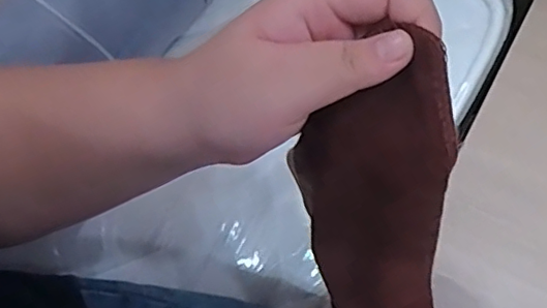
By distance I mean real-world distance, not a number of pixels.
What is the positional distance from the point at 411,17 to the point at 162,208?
1.341 ft

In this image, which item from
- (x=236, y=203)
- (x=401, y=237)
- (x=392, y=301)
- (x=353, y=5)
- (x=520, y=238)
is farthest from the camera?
(x=236, y=203)

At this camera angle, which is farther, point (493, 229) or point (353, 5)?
point (493, 229)

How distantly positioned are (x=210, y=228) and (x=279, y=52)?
0.365 meters

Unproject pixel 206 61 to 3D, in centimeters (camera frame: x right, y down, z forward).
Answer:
(-3.1, -4.4, 28.6)

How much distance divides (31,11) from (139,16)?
103mm

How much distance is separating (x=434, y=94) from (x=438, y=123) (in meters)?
0.013

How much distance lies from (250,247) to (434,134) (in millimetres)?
360

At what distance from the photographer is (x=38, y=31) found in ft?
1.710

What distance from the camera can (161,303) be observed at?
487 mm

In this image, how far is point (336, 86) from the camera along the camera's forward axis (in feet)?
0.841

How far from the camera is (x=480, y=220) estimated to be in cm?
54.1

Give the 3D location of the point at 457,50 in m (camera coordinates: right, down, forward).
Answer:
(0.188, -0.106, 0.594)

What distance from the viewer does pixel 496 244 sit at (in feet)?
1.763

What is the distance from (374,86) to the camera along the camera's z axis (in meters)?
0.263

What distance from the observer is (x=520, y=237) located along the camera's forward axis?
1.771 ft

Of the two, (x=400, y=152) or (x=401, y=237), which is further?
(x=401, y=237)

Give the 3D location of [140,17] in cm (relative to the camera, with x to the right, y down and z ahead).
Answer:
(-12.6, -13.1, 58.4)

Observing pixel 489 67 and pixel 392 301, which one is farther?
pixel 489 67

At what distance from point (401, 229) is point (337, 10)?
124mm

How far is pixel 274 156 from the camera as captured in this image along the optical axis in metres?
0.589

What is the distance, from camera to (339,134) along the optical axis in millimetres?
293

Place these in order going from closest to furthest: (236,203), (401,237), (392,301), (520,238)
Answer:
1. (401,237)
2. (392,301)
3. (520,238)
4. (236,203)
